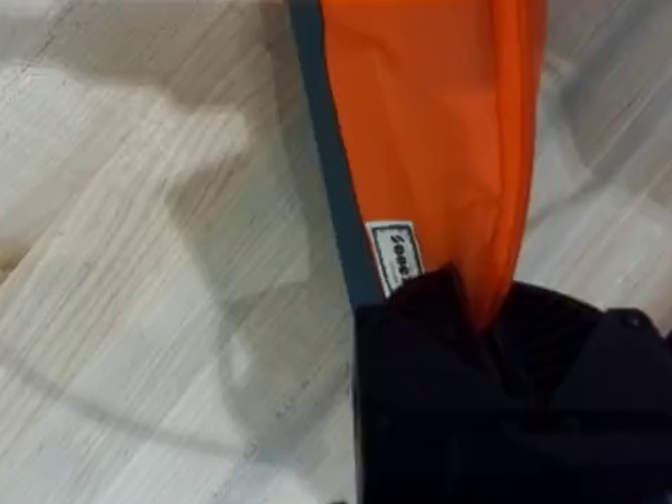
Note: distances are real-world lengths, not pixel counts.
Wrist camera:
[request] What is the distance between the point at (x=181, y=407) and the point at (x=248, y=76), measured point to point?
[reply] 158 millimeters
[request] Which of these is closer to the viewer: the point at (x=248, y=76) or the point at (x=596, y=283)?
[reply] the point at (x=248, y=76)
[request] Tell me how far into the scene the point at (x=182, y=232) sits, measured from the camera.
[reply] 231 millimeters
[request] Measure how far the point at (x=596, y=283) and the point at (x=62, y=438) are from each other.
[reply] 294 millimeters
[request] Please report the distance between the lens and the point at (x=181, y=407).
[reply] 249 millimeters
[request] Depth estimate for the point at (x=62, y=438), please.
[reply] 237 millimeters
[request] How far off is the point at (x=171, y=446) from whoever took this picture?
[reply] 252 millimeters
